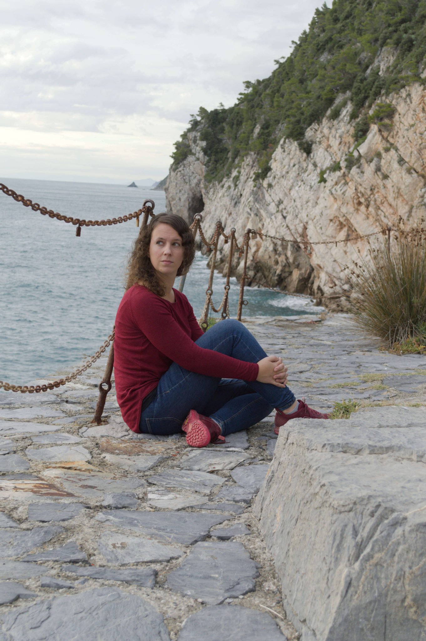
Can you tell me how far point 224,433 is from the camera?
10.9ft

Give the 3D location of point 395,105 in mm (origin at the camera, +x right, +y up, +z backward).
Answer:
(5934, 6977, -17219)

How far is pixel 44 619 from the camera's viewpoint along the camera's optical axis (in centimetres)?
141

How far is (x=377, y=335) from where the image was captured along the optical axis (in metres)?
6.91

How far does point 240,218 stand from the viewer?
3162 cm

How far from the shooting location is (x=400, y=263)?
6.55m

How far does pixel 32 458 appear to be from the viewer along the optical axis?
289 cm

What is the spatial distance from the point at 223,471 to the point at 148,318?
93 cm

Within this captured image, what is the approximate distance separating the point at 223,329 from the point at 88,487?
1.22 m

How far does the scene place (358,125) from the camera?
1914cm

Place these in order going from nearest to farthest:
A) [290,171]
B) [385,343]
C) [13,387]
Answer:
1. [13,387]
2. [385,343]
3. [290,171]

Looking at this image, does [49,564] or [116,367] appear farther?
[116,367]

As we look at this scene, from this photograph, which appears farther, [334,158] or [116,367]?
[334,158]

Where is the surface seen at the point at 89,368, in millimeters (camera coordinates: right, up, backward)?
(-1415, -553, -6059)

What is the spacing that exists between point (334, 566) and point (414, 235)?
19.0 feet

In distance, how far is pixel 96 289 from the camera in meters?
25.8

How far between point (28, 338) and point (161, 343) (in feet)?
43.2

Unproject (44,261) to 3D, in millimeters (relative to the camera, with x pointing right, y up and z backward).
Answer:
(-11150, 3927, -35062)

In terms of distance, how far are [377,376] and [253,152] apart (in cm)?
3087

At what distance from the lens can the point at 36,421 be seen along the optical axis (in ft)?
12.6

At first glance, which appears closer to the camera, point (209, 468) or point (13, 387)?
point (209, 468)

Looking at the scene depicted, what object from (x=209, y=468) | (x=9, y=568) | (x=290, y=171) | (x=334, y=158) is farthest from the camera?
(x=290, y=171)

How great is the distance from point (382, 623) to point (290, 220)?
24.1m
